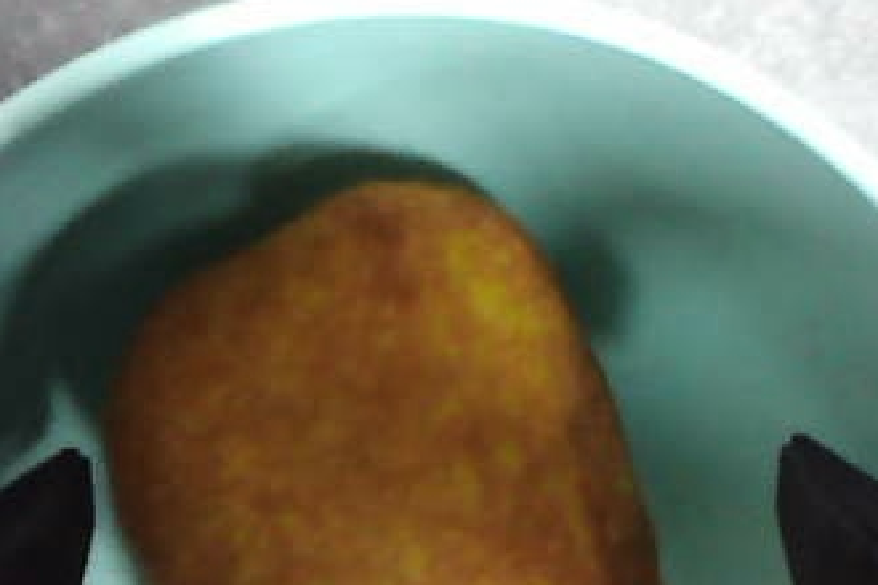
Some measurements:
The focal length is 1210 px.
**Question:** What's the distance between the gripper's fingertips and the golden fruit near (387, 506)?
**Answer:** 1.3 cm

